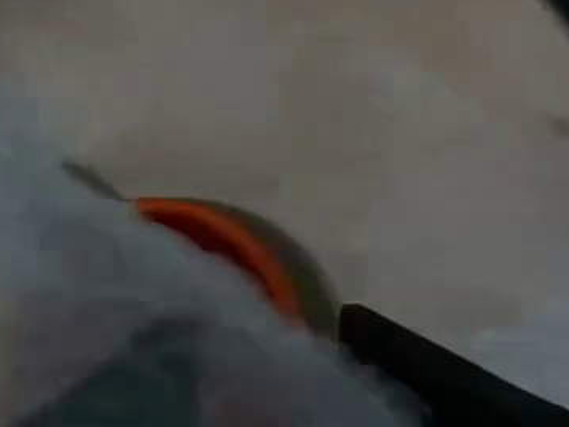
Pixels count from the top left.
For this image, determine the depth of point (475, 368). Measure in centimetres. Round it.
8 cm

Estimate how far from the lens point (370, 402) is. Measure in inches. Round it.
4 in

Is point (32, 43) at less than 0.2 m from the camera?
no

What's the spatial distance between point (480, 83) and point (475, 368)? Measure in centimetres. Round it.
20 cm

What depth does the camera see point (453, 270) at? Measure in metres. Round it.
0.23 m

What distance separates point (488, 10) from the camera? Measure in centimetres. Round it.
26 cm

